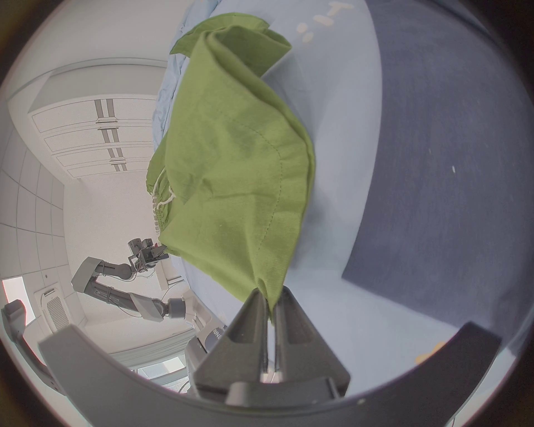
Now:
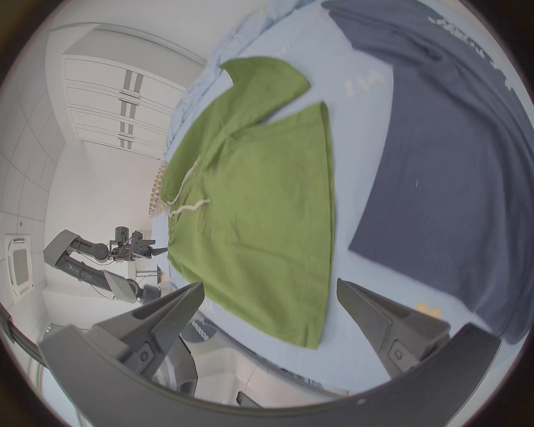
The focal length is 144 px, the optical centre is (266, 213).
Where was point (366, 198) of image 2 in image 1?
[364, 201]
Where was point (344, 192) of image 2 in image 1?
[327, 194]
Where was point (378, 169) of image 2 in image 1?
[378, 148]
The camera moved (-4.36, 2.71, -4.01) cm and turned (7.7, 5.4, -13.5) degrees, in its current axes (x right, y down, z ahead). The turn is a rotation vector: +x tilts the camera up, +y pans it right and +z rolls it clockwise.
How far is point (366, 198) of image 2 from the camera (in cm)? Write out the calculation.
Match in image 1: (364, 201)
Lens distortion: too large to triangulate
Depth ≈ 10.8 cm
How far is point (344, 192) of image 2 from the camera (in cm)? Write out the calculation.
Match in image 1: (327, 194)
Lens distortion: too large to triangulate
Depth ≈ 12.1 cm
